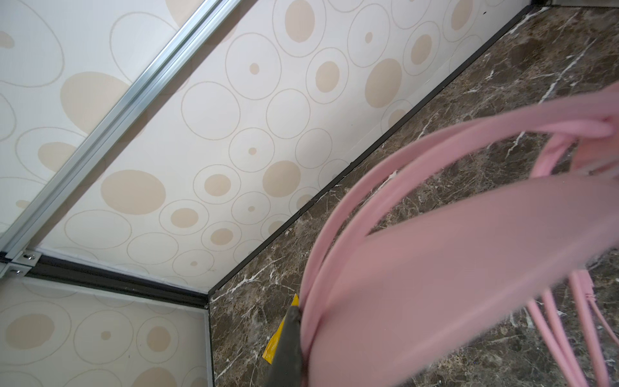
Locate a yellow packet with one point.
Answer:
(276, 340)

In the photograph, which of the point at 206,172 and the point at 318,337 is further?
the point at 206,172

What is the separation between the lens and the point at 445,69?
0.568m

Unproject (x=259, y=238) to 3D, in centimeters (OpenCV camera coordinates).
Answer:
(-14.3, 12.9, 65.4)

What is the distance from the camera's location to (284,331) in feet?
0.253

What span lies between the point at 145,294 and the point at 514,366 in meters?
0.741

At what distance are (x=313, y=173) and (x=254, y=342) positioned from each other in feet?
1.346

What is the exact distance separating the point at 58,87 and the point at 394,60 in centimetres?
61.6

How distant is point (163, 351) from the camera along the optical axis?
1.721 feet

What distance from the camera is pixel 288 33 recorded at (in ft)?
1.287

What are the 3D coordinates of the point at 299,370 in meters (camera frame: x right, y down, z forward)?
(-0.002, 0.048, 0.063)

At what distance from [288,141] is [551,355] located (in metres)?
0.523

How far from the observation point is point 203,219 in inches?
21.36

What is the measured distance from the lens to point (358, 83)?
503 millimetres

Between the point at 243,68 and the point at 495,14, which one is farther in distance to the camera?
the point at 495,14

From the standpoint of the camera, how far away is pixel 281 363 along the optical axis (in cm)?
6.6

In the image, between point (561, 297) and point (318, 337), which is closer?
point (318, 337)

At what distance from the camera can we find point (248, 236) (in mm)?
633
